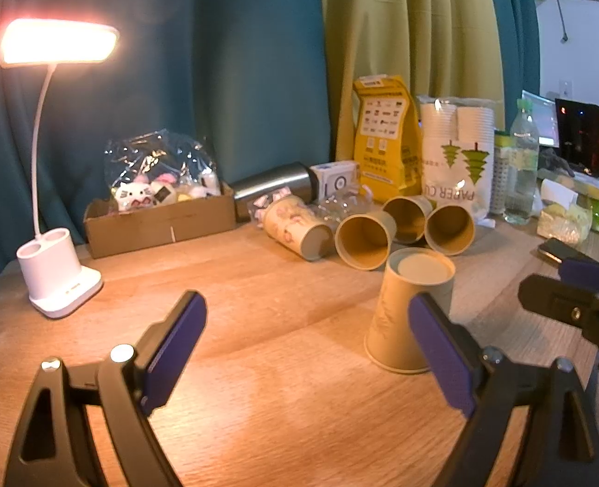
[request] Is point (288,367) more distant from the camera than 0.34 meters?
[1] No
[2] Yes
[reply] 1
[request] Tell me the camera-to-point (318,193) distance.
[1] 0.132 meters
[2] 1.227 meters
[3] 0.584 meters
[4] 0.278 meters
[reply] 3
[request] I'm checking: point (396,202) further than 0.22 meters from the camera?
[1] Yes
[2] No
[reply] 1
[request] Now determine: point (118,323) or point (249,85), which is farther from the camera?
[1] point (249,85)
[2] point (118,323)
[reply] 1
